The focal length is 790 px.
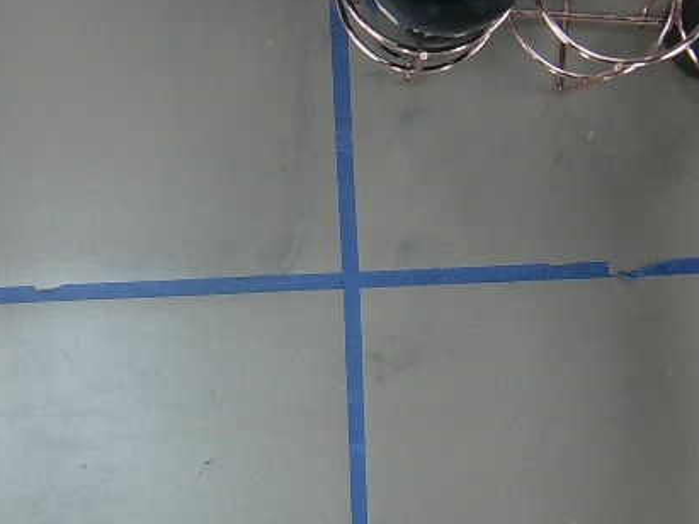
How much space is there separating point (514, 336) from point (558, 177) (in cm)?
9.7

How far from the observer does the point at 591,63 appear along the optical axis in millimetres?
456

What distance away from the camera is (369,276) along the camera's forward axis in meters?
0.47

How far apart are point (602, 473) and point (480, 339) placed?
0.11 m

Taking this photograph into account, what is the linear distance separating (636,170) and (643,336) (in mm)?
99

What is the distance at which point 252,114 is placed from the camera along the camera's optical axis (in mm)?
463

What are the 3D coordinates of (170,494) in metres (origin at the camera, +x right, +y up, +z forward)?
(-0.111, -0.144, 0.485)

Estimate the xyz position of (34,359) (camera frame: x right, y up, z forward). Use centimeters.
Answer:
(-19.2, -6.0, 47.8)

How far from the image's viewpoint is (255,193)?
467 mm

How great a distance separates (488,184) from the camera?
18.29 inches

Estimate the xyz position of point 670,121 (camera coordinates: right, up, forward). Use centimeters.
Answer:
(18.7, 8.2, 45.9)

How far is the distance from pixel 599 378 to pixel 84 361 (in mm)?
313

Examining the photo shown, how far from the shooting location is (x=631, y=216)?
18.30 inches

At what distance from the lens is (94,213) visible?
0.47m

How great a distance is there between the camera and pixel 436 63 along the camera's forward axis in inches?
17.74

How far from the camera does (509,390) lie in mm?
475

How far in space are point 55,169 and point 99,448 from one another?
171 mm

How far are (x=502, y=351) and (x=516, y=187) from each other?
9.8 cm
